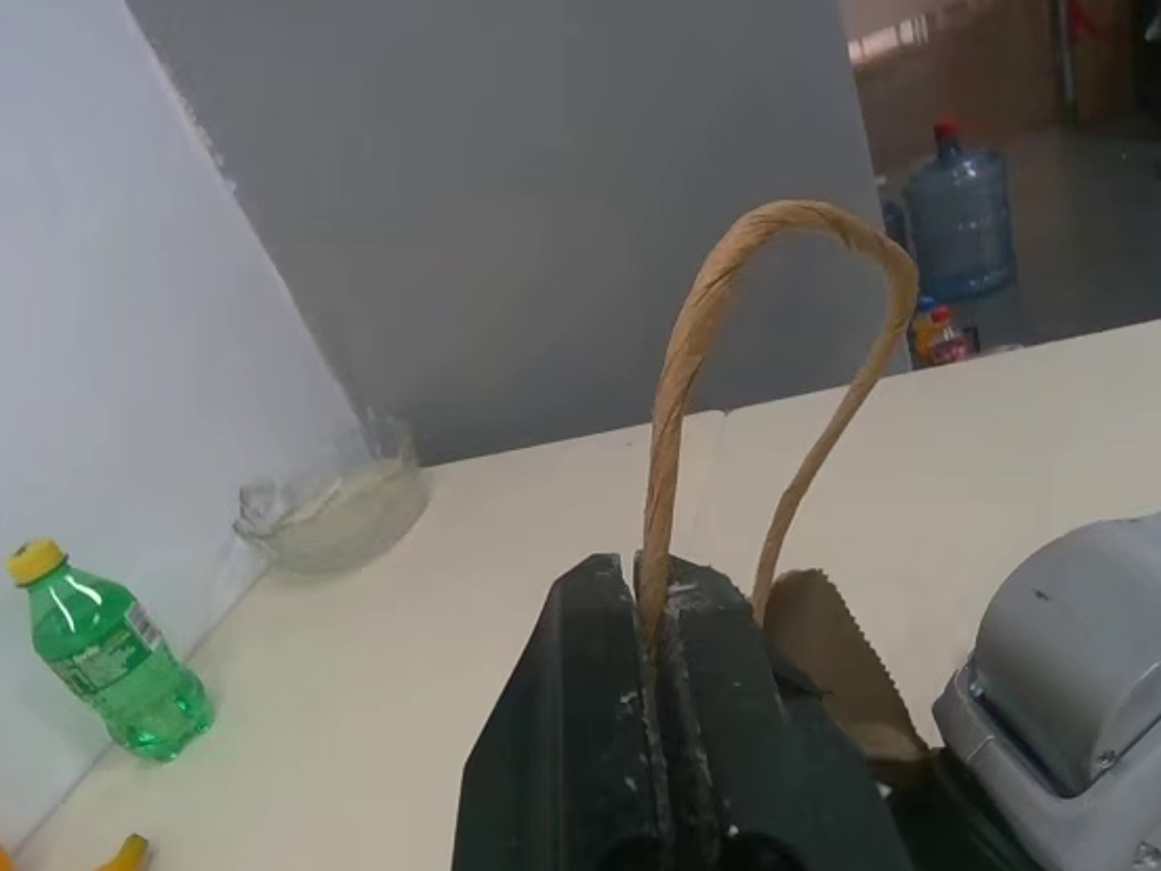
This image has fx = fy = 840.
Prompt: Looking at this picture, how long is the green bottle?
Options: 4.5 centimetres | 6.9 centimetres | 10.6 centimetres | 16.1 centimetres
Response: 16.1 centimetres

